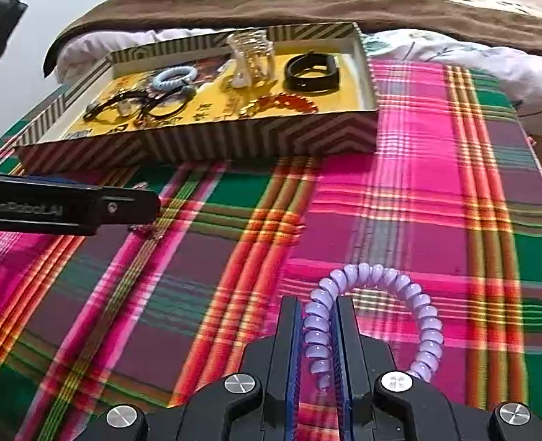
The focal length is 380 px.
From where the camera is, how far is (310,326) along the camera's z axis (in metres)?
0.12

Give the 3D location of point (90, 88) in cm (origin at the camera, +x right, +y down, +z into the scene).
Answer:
(-22.8, -16.0, 41.8)

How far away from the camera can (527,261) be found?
0.592ft

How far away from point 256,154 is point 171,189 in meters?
0.07

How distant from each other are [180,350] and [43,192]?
9.7cm

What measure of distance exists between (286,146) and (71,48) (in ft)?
2.69

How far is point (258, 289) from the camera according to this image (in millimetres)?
197

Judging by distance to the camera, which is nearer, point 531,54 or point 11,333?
point 11,333

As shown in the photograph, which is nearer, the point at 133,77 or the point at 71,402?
the point at 71,402

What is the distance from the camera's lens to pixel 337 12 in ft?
2.38

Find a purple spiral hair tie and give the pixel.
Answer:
(399, 293)

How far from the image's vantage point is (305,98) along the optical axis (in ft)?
1.05

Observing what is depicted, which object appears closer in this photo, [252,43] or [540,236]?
[540,236]

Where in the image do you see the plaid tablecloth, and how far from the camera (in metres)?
(377, 206), 0.229 metres

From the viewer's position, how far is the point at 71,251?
0.776 ft

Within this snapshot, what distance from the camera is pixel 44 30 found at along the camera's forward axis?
128.4cm

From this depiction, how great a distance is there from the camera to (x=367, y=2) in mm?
761

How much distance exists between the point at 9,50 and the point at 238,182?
1513mm

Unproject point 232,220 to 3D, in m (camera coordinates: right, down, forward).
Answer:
(-0.024, 0.000, 0.237)
